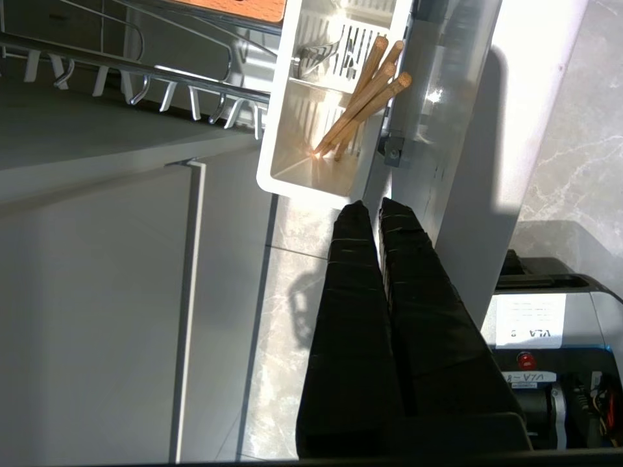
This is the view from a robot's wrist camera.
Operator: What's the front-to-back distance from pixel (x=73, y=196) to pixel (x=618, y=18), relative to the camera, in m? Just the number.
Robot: 0.399
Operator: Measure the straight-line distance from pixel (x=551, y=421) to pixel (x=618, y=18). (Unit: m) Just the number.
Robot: 0.724
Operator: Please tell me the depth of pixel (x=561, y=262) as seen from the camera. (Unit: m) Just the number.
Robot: 0.845
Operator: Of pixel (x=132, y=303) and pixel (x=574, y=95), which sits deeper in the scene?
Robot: pixel (x=574, y=95)
